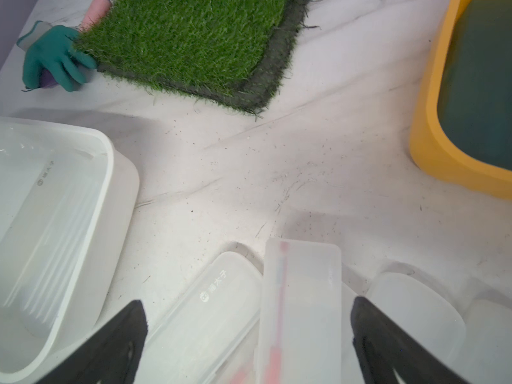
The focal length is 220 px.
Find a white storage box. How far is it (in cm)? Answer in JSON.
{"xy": [38, 199], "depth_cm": 30.6}
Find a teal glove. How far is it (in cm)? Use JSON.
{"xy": [51, 53], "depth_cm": 38.8}
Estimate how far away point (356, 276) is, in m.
0.227
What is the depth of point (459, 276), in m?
0.210
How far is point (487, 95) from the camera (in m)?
0.215
